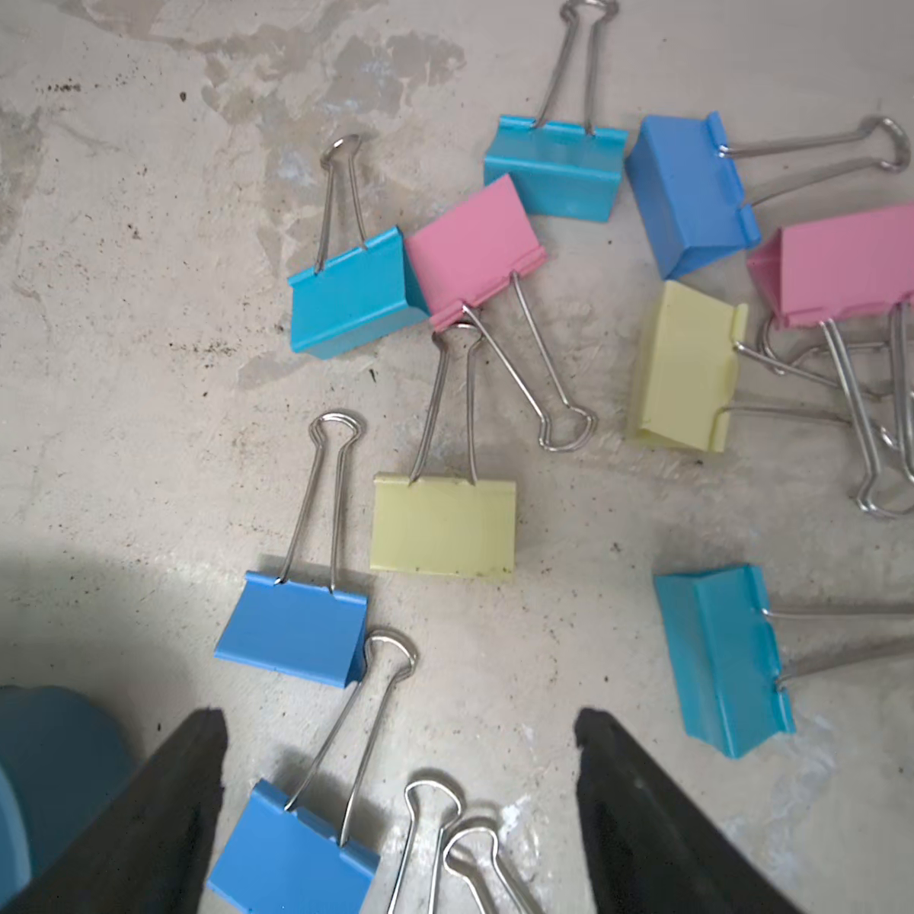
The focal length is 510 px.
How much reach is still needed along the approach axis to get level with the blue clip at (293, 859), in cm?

3.8 centimeters.

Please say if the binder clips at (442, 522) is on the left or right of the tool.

Right.

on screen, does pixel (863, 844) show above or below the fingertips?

Below.

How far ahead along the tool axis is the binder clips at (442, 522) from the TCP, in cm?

9.0 centimeters.

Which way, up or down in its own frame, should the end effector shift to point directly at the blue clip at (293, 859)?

Down.

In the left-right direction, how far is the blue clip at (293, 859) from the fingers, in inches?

Left by 1.5 inches.

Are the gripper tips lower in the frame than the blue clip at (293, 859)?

No.

